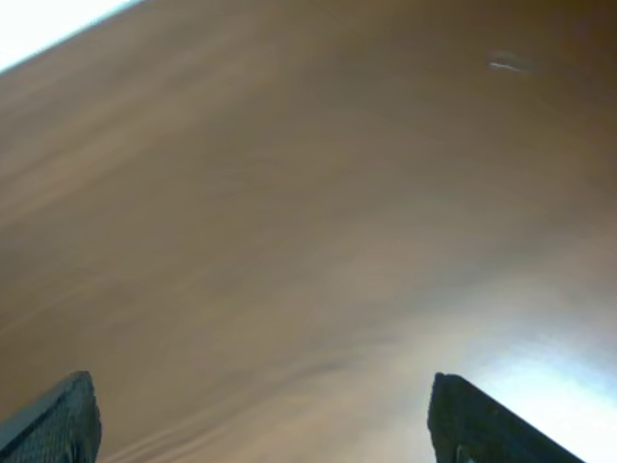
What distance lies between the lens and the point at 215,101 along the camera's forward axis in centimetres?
46.2

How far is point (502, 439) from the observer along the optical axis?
2.81 inches

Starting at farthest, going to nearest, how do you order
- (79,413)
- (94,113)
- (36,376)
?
1. (94,113)
2. (36,376)
3. (79,413)

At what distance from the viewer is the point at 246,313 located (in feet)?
1.436

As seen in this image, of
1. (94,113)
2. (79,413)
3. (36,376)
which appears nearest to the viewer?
(79,413)

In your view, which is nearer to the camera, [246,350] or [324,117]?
[246,350]

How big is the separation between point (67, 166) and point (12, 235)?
82 millimetres

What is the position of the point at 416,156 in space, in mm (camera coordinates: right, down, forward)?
(101, -72, 467)

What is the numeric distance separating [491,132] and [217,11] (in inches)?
11.67

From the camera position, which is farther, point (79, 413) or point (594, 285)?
point (594, 285)

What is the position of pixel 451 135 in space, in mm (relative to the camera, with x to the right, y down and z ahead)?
(136, -92, 472)

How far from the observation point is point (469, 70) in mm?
482

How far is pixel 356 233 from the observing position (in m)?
0.454

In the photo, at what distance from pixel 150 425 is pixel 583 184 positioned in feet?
1.497

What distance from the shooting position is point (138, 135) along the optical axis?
0.453m

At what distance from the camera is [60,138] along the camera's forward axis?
448mm

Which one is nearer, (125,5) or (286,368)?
(286,368)

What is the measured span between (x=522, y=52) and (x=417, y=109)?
4.79 inches

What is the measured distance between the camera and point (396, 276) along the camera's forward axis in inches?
17.74

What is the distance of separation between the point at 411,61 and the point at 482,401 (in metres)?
0.449

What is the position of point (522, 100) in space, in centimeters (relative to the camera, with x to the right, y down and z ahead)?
(20.7, -12.8, 48.1)

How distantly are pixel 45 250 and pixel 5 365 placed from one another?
110 mm

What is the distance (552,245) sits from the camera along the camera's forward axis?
1.521 feet
